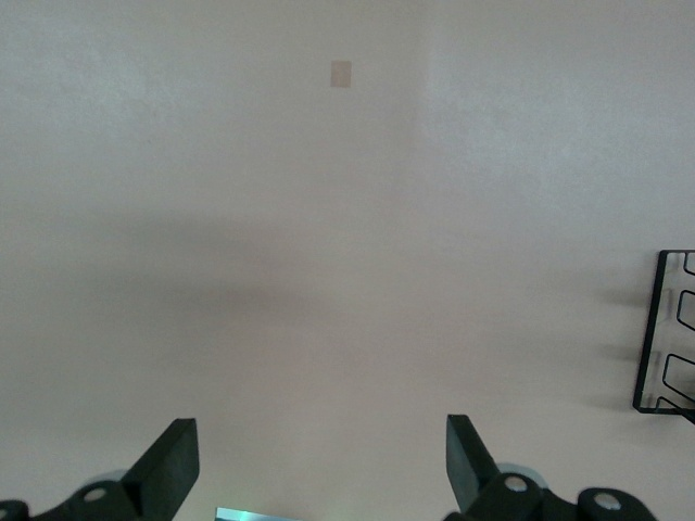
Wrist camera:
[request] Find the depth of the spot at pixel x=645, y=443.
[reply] roughly 0.593 m
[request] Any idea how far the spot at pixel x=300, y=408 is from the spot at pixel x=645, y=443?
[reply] roughly 0.493 m
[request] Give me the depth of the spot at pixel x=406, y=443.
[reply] roughly 0.605 m
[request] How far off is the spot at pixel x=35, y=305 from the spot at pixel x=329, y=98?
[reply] roughly 0.491 m
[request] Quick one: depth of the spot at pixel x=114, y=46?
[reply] roughly 0.502 m
